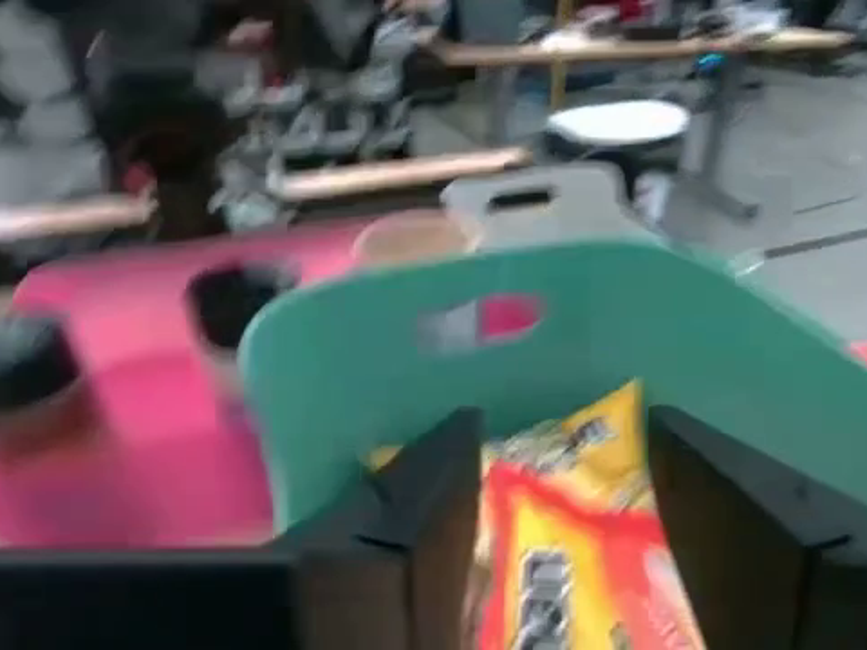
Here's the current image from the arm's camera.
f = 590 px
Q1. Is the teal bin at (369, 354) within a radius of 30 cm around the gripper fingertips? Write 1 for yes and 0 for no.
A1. 1

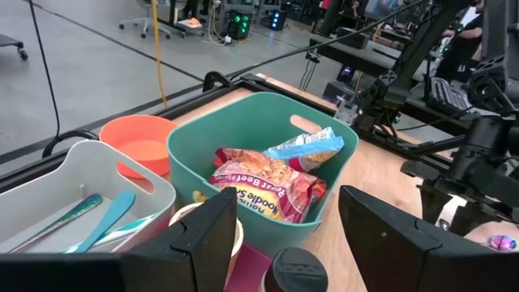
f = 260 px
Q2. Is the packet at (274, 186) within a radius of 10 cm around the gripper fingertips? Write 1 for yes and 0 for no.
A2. 0

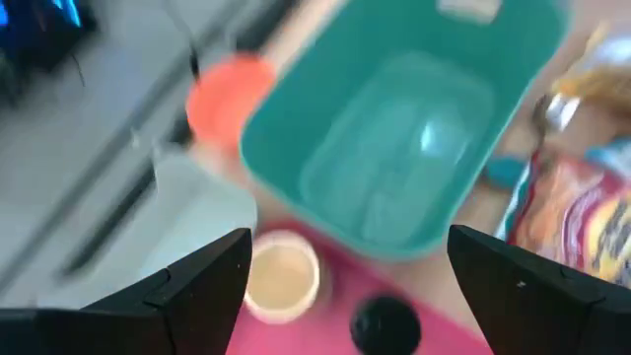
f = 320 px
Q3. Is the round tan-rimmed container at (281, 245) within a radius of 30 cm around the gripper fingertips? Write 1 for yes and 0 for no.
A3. 1

